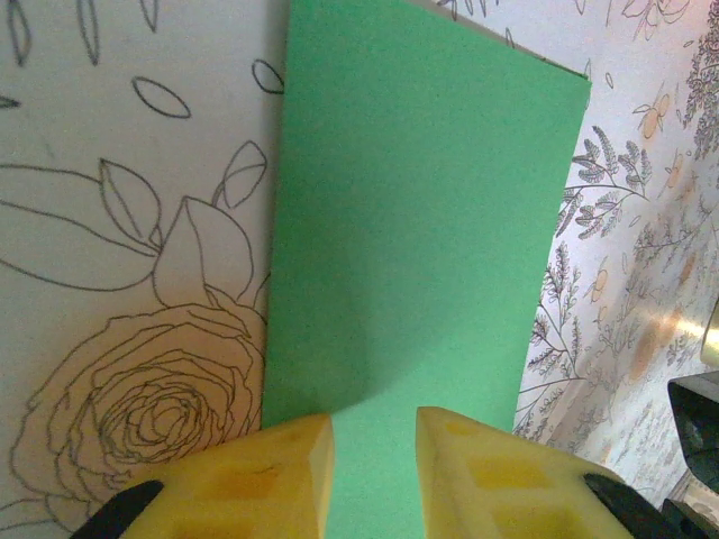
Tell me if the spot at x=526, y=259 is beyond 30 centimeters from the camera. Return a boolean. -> False
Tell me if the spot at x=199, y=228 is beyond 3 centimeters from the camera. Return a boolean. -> True
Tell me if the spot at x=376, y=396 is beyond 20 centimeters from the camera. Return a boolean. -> False
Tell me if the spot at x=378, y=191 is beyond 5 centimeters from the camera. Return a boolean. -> True
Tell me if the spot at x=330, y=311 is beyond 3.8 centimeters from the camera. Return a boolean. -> True
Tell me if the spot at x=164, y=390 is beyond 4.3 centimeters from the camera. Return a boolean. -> True
